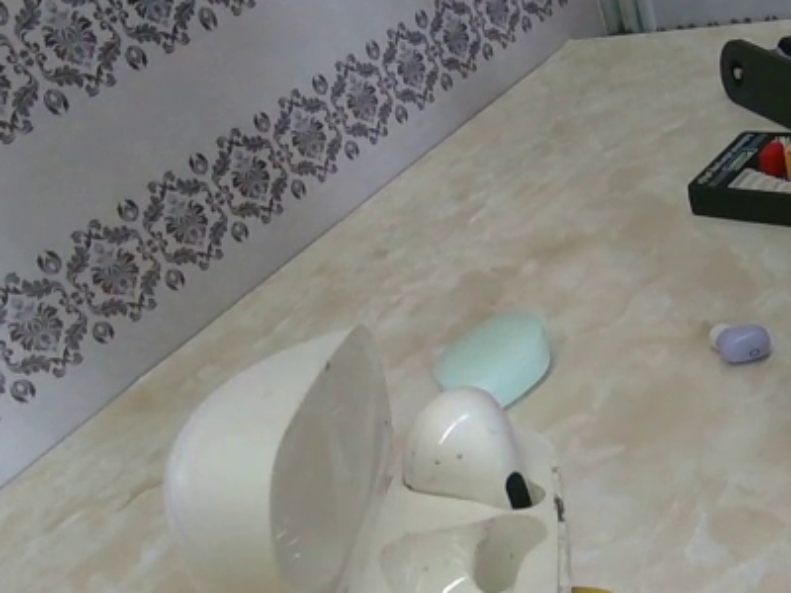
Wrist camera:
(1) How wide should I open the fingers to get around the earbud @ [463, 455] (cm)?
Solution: 1.2 centimeters
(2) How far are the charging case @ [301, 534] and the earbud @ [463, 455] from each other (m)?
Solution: 0.023 meters
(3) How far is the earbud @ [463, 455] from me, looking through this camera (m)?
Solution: 0.085 meters
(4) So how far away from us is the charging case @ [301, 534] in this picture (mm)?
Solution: 68 millimeters
